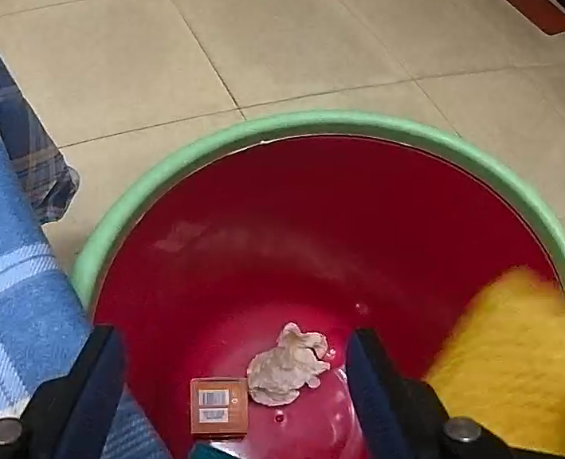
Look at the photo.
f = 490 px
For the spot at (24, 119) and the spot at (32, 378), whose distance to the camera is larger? The spot at (24, 119) lies farther out.
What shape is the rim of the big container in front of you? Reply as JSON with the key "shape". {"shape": "round"}
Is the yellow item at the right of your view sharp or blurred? Blurred, as if moving
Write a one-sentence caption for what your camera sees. A red tub with a green rim stands on a tiled floor with a few small items inside it.
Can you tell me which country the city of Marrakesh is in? Marrakesh is in Morocco.
